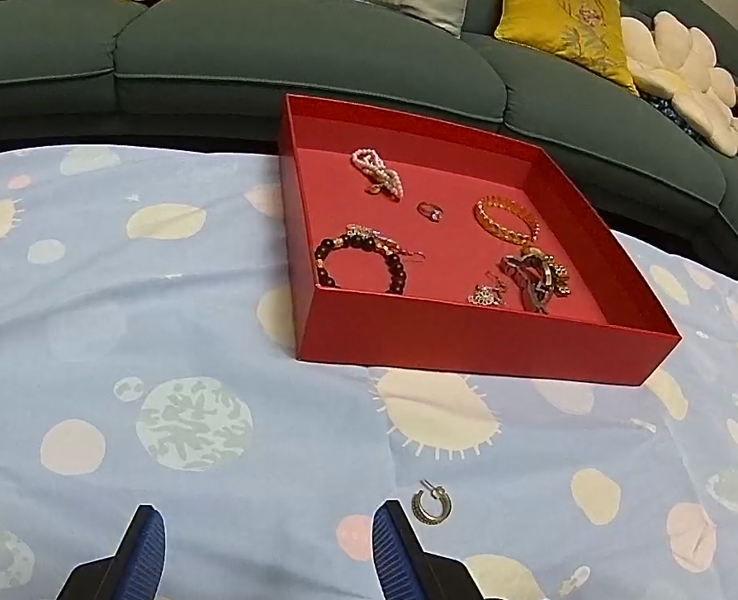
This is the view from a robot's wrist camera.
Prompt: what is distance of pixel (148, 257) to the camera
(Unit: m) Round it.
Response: 0.28

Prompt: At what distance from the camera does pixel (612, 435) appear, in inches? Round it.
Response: 11

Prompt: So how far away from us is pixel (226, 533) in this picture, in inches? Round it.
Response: 7

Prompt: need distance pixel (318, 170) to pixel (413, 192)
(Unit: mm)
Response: 77

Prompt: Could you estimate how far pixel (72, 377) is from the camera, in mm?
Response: 207

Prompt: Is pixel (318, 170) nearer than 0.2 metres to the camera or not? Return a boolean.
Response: False

